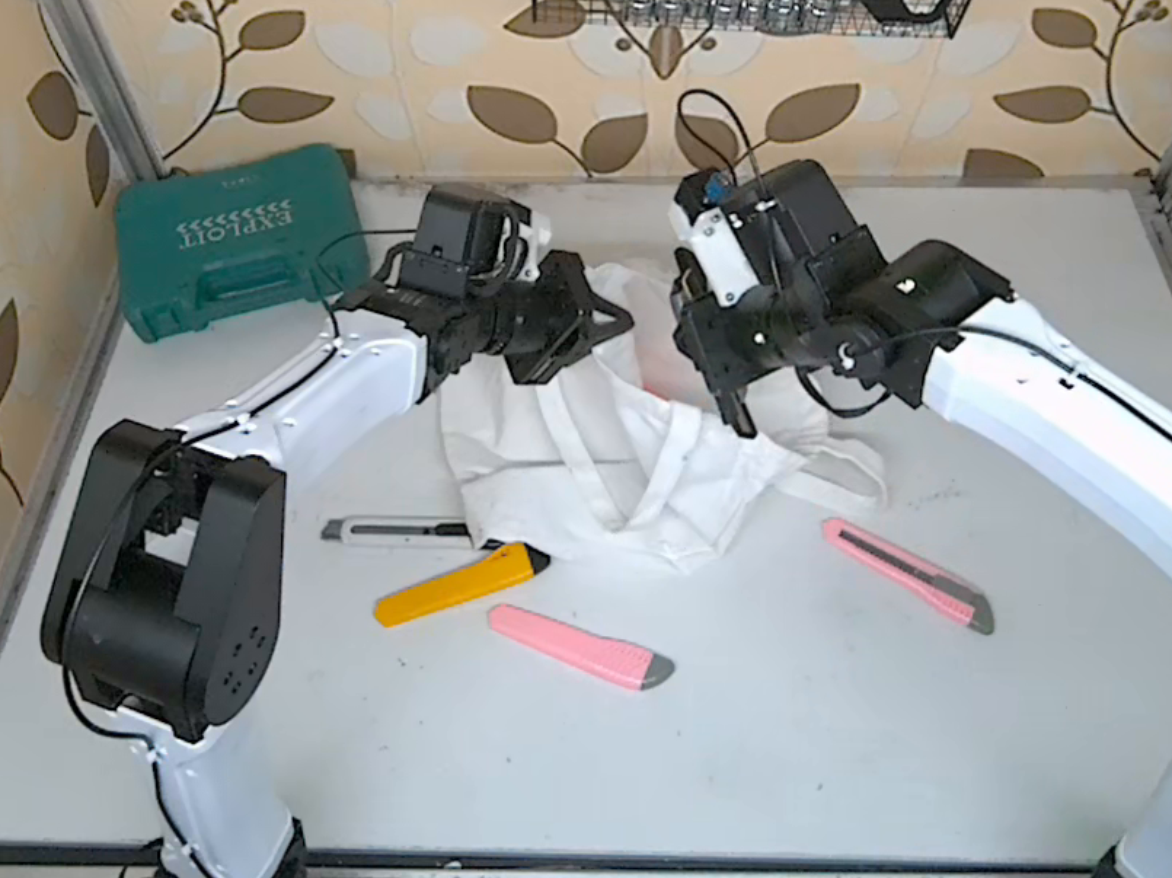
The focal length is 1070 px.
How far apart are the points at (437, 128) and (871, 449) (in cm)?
59.4
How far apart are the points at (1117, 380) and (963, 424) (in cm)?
7.8
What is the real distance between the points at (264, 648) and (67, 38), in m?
0.79
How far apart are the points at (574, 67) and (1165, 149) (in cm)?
68.9
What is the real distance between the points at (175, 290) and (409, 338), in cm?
51.3
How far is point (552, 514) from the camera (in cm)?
92.4
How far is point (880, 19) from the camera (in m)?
0.91
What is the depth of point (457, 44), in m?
1.12
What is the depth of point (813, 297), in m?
0.61
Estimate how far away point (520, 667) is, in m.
0.89
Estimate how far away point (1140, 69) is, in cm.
113.5
